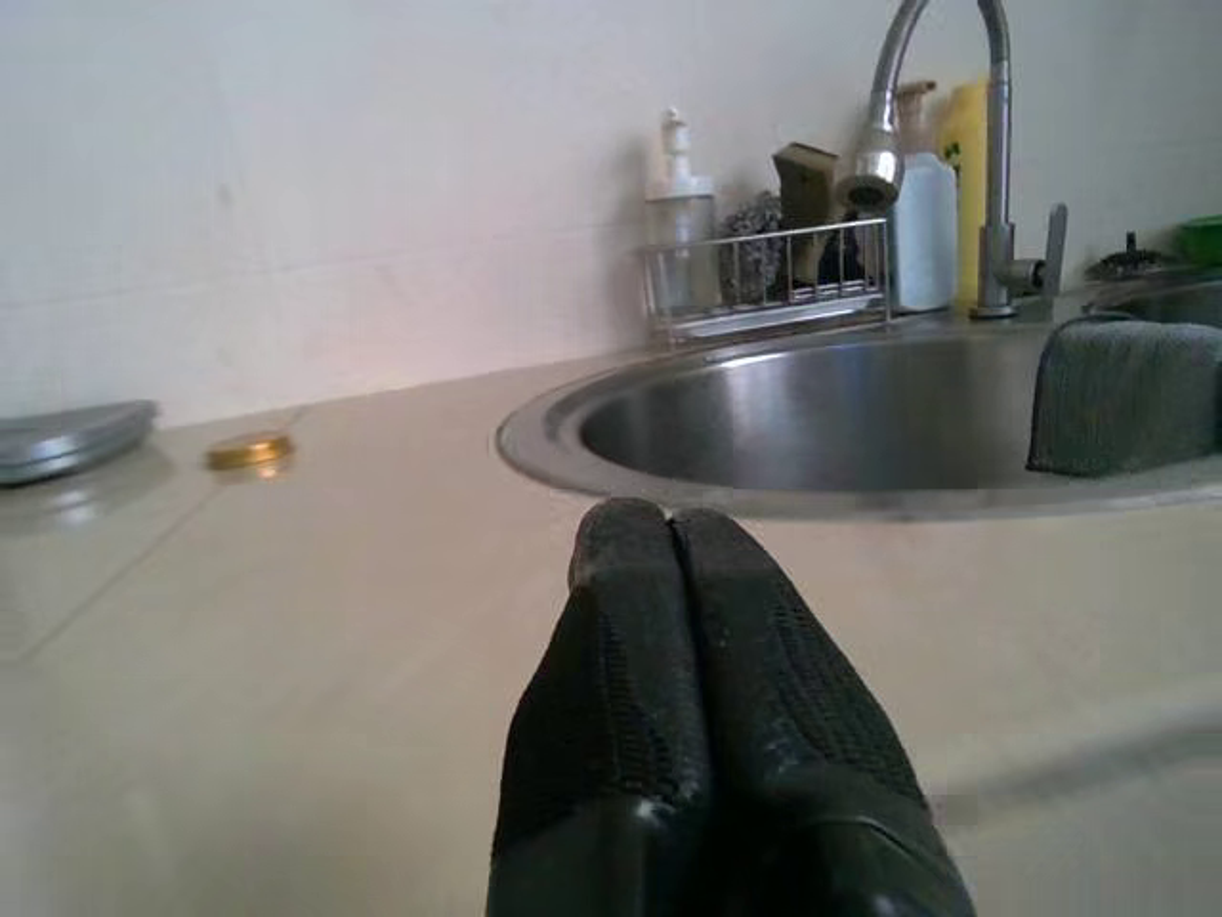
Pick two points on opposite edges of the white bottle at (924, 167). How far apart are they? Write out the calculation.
Physical span ≈ 18.8 cm
Edges: (924, 83), (924, 310)
Span in pixels = 310 − 83 = 227 px
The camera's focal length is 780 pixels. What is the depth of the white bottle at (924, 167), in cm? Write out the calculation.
Depth = focal length × physical span ÷ span in pixels = 780 × 18.8 ÷ 227 = 64.6 cm
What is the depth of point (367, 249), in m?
0.632
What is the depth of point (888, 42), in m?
0.481
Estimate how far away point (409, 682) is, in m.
0.189
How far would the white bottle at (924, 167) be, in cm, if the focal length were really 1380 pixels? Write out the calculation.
Depth = focal length × physical span ÷ span in pixels = 1380 × 18.8 ÷ 227 = 114.3 cm
